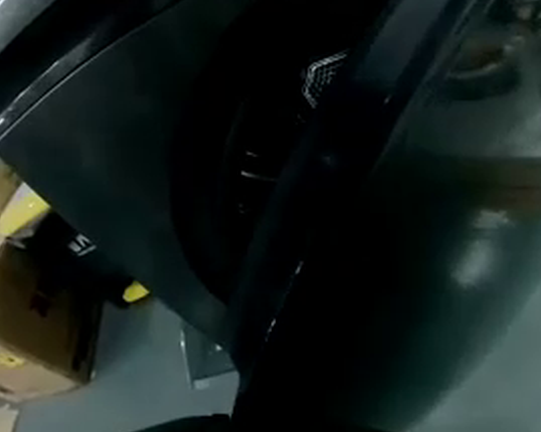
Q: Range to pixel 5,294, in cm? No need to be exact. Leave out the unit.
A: 68
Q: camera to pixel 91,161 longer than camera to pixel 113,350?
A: no
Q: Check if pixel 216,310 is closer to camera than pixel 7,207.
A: yes
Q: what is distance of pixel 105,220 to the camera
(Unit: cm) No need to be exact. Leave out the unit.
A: 23
